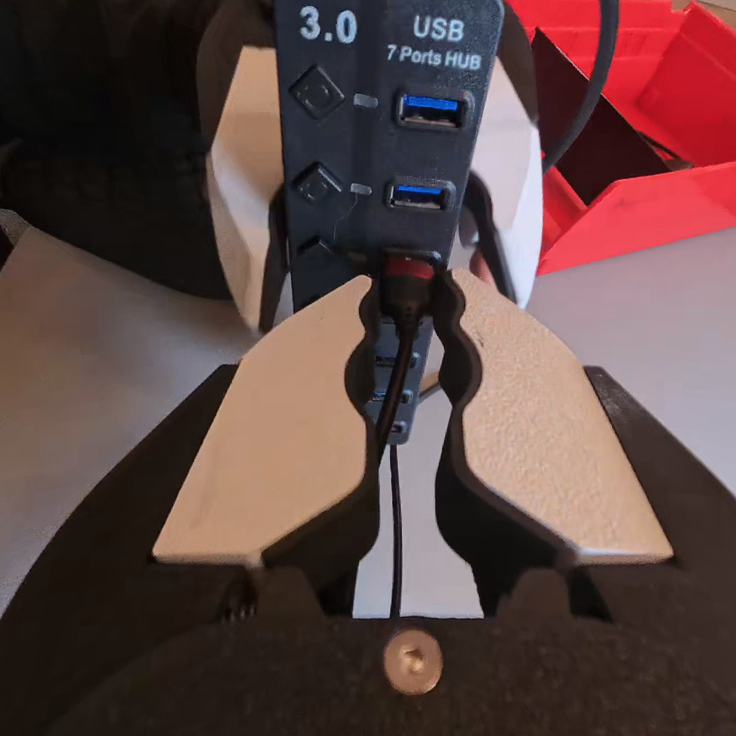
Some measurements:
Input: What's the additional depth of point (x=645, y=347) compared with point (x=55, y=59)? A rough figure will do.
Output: around 6cm
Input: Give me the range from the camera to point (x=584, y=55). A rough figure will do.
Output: around 42cm
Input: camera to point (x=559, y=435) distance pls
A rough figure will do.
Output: around 8cm
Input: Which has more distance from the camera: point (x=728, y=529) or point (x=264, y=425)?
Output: point (x=264, y=425)
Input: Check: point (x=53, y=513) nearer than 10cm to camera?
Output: no
